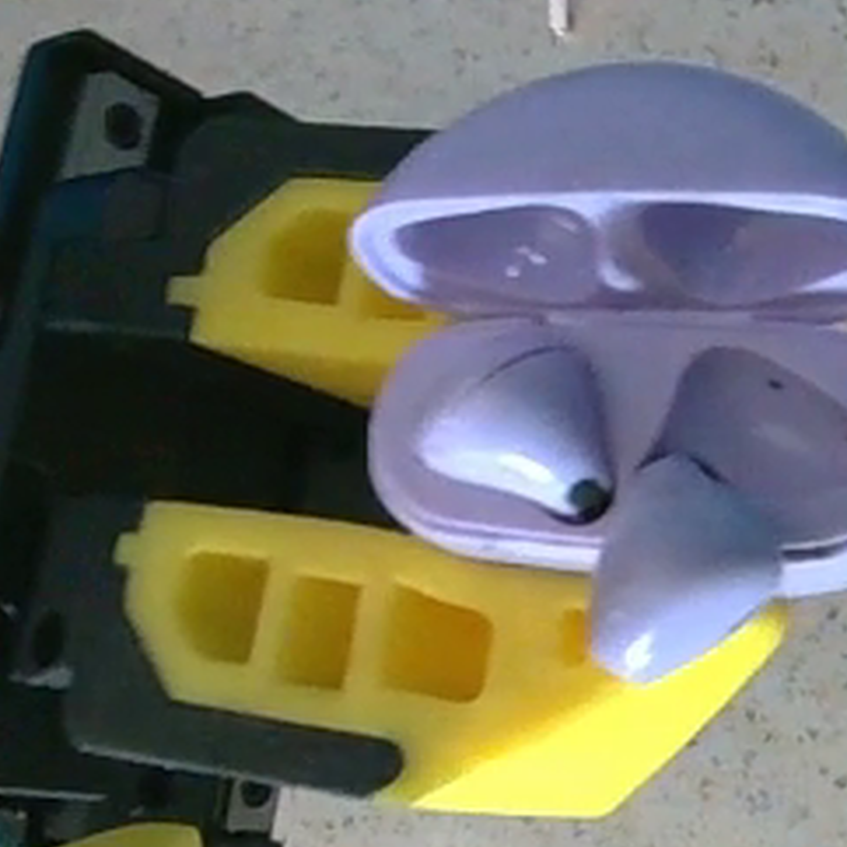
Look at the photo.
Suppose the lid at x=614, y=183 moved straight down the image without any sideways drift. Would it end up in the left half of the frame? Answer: No.
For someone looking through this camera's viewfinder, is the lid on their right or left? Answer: Right.
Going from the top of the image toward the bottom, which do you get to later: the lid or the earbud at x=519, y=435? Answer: The earbud.
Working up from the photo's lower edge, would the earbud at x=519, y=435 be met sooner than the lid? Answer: Yes.
